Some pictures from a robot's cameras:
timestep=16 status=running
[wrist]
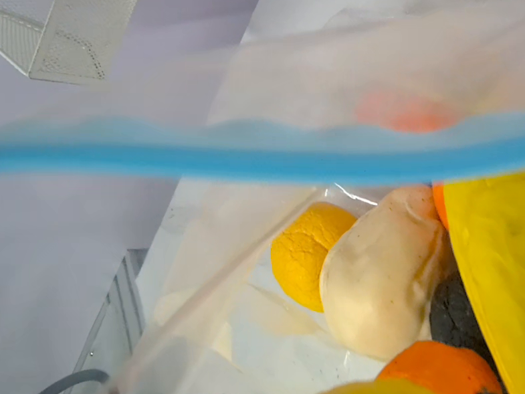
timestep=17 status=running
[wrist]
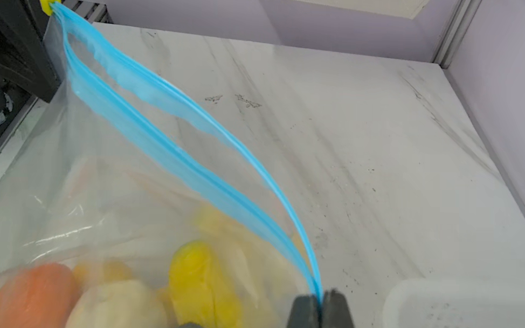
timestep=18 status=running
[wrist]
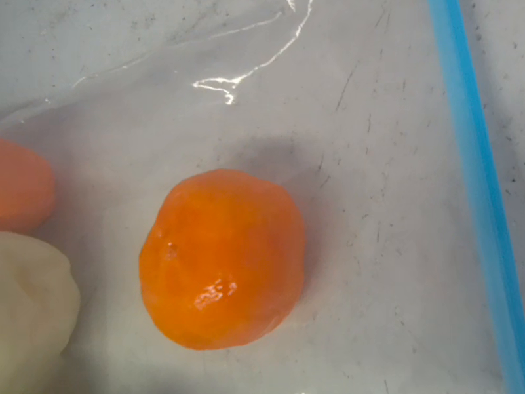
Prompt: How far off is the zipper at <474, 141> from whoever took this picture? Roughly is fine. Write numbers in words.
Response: one hundred fifty-one millimetres

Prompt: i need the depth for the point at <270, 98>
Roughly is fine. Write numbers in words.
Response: two hundred two millimetres

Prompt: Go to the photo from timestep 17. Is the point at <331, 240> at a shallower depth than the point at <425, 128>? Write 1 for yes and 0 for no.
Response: 1

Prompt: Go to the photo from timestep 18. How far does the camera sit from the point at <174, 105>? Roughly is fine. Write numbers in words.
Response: two hundred thirty millimetres

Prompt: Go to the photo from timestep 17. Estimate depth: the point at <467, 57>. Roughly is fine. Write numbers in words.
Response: six hundred eighty-eight millimetres

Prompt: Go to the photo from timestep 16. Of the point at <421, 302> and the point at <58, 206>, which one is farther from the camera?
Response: the point at <58, 206>

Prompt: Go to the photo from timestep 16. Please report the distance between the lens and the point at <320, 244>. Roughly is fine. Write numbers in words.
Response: two hundred sixty-five millimetres

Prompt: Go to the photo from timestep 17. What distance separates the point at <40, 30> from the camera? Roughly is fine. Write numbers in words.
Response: two hundred forty-three millimetres

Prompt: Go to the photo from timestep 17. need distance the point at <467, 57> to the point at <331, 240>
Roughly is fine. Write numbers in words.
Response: five hundred five millimetres

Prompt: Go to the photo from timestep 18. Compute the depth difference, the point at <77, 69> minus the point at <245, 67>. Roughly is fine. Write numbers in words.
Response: fifty-nine millimetres

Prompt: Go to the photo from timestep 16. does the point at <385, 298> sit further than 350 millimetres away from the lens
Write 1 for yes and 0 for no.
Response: 0

